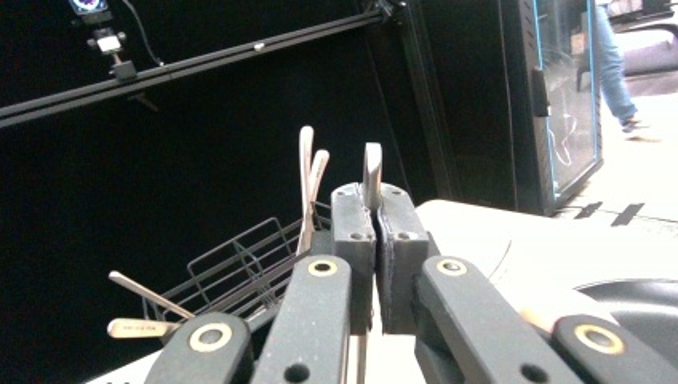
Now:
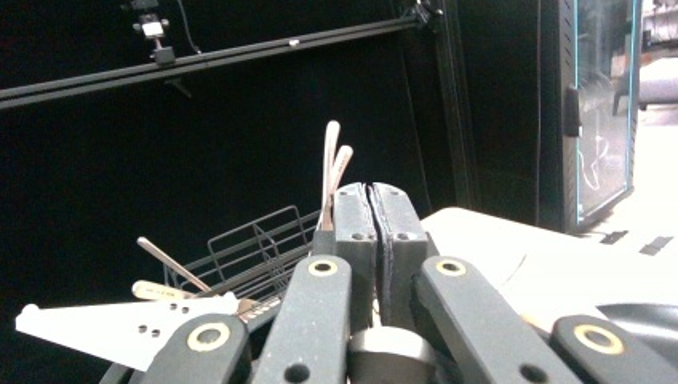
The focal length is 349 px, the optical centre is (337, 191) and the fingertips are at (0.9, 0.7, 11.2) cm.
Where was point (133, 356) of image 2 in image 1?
out of view
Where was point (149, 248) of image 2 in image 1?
[123, 282]
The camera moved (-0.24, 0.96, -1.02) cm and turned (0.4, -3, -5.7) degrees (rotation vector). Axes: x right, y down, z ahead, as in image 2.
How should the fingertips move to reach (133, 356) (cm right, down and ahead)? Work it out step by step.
Same point in image 1: out of view, so can't triangulate
Depth by eye ≈ 14.9 cm
Right of the camera = (x - centre x) × depth / focal length = (133 - 337) × 14.9 / 349 = -8.7 cm
Down from the camera = (y - centre y) × depth / focal length = (356 - 191) × 14.9 / 349 = 7.0 cm
From the fingertips = (right, down, depth) - fingertips = (-8.7, 7.0, 14.9) - (0.9, 0.7, 11.2) = (-9.6, 6.3, 3.7) cm
Is that point where the fingertips would close? no
